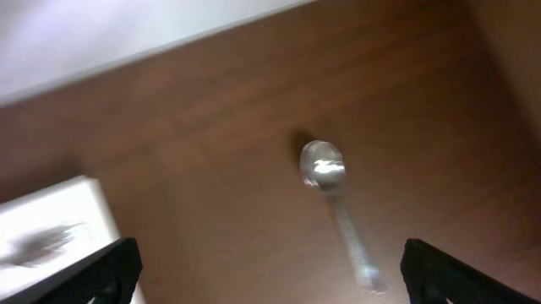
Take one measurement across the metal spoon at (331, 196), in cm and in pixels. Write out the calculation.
Physical size ≈ 17.5 cm
Edge pixels: (314, 141), (360, 285)
Apparent size = √((360 - 314)² + (285 - 141)²) = 151 px
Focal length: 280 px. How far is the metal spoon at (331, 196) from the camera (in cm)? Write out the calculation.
Distance from the camera = focal length · physical size / apparent size = 280 · 17.5 / 151 = 32.5 cm
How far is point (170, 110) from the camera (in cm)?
32.3
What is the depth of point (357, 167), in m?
0.337
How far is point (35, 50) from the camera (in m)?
0.258
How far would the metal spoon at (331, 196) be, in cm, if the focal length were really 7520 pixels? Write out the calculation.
Distance from the camera = focal length · physical size / apparent size = 7520 · 17.5 / 151 = 871.5 cm
